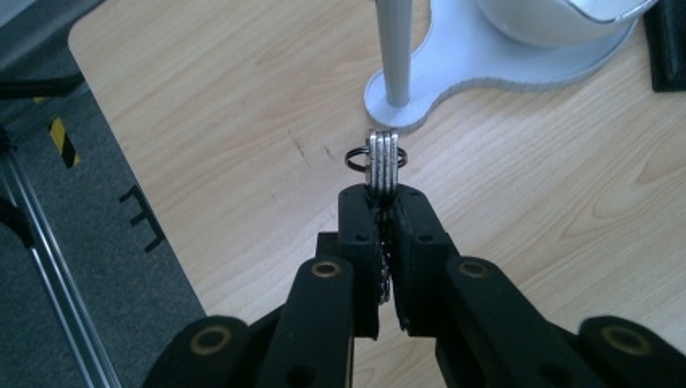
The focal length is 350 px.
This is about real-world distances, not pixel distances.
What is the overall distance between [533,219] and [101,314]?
3.793 feet

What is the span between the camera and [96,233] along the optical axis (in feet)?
3.43

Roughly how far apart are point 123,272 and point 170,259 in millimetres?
153

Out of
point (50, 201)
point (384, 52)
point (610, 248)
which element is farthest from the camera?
point (50, 201)

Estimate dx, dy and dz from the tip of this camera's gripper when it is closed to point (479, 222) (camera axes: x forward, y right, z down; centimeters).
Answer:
(16.8, 10.0, 1.5)

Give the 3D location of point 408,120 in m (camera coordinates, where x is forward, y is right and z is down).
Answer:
(0.293, 0.054, -0.062)

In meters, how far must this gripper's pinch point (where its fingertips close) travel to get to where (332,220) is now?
0.19

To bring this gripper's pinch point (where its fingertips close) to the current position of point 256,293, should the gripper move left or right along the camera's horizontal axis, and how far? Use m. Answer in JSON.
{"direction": "left", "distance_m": 0.084}

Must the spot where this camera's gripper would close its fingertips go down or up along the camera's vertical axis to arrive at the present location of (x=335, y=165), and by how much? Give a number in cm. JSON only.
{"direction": "up", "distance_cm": 3.3}

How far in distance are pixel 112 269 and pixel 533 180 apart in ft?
3.70

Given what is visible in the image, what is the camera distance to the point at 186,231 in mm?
321

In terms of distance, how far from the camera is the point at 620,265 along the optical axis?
260 mm

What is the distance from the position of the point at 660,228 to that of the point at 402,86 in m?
0.22

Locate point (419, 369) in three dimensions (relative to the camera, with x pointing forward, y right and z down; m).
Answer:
(0.269, 0.059, 0.135)

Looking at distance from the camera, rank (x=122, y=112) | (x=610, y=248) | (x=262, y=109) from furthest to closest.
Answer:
(x=122, y=112) > (x=262, y=109) > (x=610, y=248)

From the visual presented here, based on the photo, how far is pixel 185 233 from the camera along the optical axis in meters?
0.32

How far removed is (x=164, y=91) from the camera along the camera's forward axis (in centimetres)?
35.4

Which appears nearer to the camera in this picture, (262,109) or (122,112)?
(262,109)

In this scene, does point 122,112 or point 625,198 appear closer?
point 625,198

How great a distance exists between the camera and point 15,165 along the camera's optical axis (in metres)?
1.14

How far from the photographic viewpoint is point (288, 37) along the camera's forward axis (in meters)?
0.34

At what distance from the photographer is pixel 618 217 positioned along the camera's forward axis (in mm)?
266

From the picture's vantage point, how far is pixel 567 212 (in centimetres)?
27.3

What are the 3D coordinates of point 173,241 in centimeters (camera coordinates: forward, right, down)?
(32.1, -15.6, 4.4)

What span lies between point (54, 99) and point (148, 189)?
1.18 m

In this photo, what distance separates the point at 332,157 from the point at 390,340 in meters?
0.16
